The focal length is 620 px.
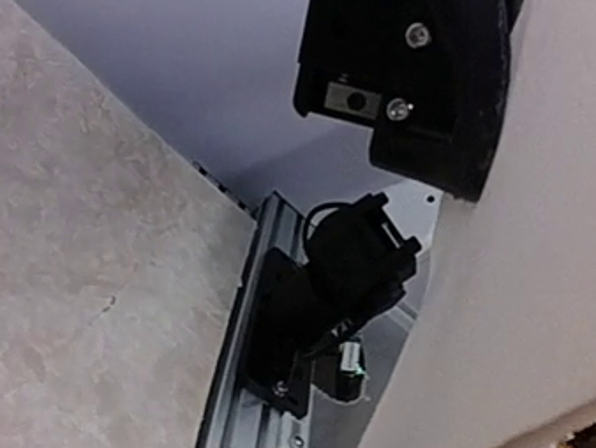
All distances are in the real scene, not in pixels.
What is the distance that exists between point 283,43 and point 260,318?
303 millimetres

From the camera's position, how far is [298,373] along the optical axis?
52.8 centimetres

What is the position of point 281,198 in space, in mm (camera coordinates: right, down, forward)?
(-20, -31, 751)

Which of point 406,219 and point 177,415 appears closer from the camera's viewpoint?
point 177,415

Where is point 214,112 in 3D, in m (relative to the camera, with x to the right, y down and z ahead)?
(-0.097, -0.127, 0.704)

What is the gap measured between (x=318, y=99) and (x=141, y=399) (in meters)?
0.283

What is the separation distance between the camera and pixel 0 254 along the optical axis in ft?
1.261

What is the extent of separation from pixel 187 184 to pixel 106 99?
0.392 ft

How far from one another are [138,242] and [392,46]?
37.3cm

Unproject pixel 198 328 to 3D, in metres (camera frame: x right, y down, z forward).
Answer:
(-0.080, 0.084, 0.492)

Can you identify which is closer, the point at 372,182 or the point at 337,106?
the point at 337,106

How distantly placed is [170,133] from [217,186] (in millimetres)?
84

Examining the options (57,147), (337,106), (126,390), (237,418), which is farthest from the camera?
(57,147)

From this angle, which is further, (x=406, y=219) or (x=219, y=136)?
(x=219, y=136)

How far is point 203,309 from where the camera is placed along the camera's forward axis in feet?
1.682

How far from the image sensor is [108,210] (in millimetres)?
500

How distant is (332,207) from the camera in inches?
29.39

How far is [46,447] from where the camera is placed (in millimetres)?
322

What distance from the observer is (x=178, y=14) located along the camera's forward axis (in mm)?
653

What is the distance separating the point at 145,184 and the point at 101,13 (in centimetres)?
23.5

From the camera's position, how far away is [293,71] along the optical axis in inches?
26.57

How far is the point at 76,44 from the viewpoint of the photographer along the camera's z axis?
0.677 meters

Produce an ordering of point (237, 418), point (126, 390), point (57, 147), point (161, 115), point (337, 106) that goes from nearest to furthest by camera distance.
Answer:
point (337, 106) → point (126, 390) → point (237, 418) → point (57, 147) → point (161, 115)
